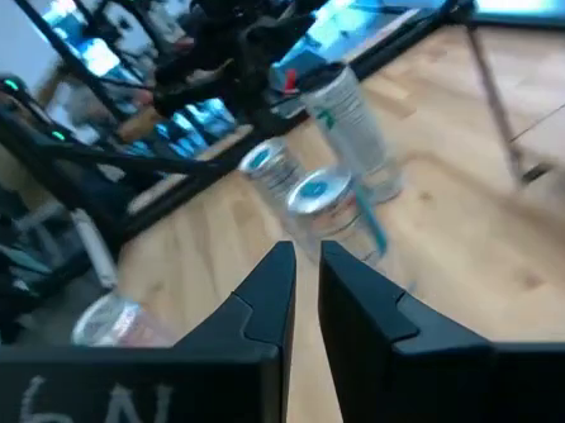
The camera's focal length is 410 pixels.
Compute the distance along the gripper's forward axis from the finger tips to the can at [332, 99]. Give it in mm. Leave out the unit.
309
Calculate the tool-frame translation, excluding approach, that aligns the gripper with the can at [332, 99]. Give it in mm. Leave out the unit. Use signs: + is right and up.
[46, 1]
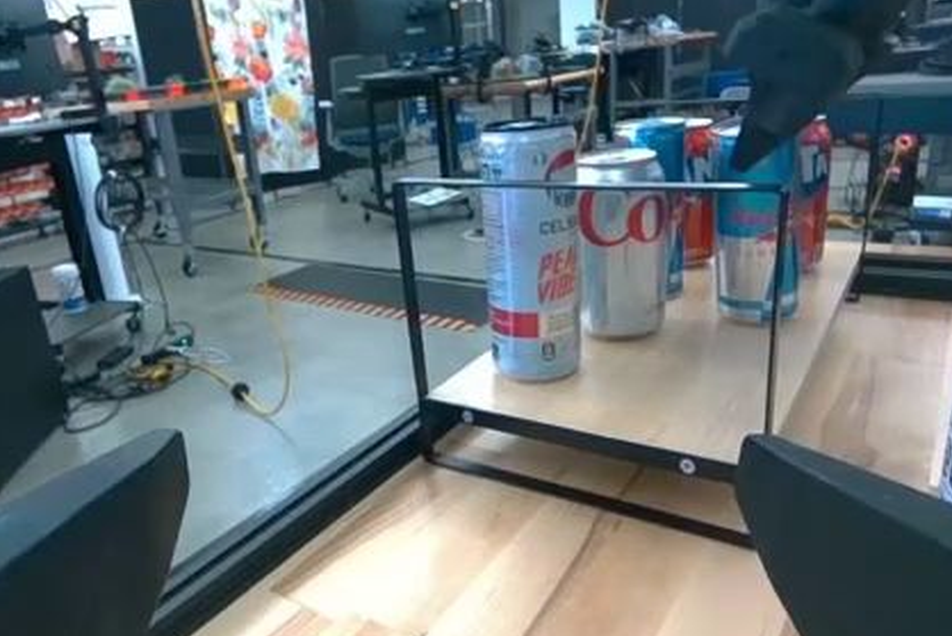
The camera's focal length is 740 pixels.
Compute the distance along the gripper's forward axis from the finger tips to the silver-and-red can at [524, 147]. Give it in mm. Leave out the unit.
348
Calculate the tool-frame translation, excluding approach, that aligns the gripper with the silver-and-red can at [524, 147]. Give it in mm. Leave out the unit. Positive means right and up.
[63, 12]
